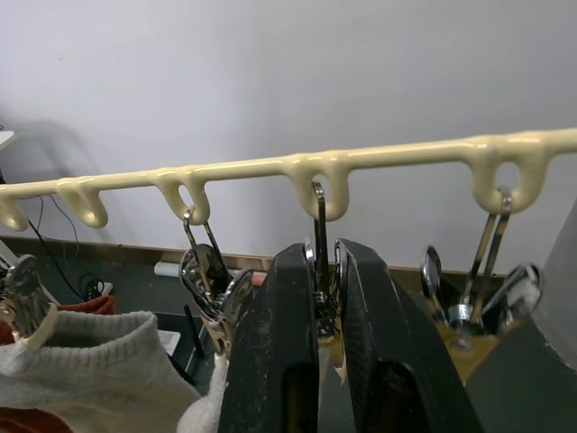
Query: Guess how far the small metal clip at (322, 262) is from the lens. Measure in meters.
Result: approx. 0.101 meters
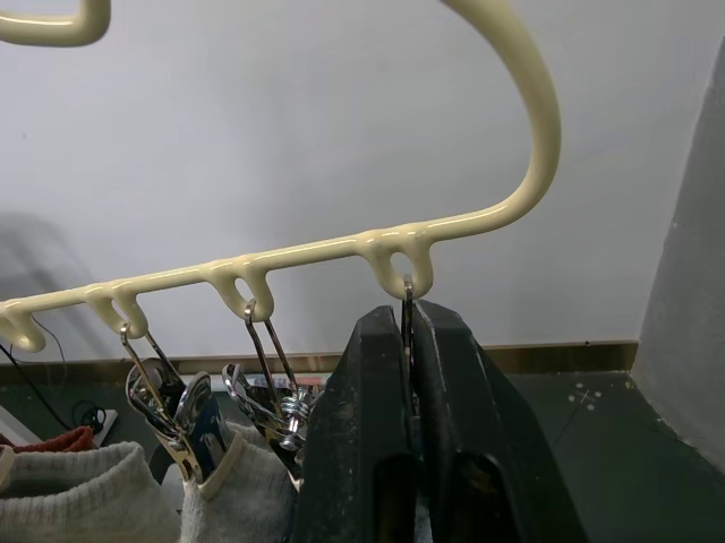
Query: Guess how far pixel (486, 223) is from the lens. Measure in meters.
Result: approx. 0.112 meters
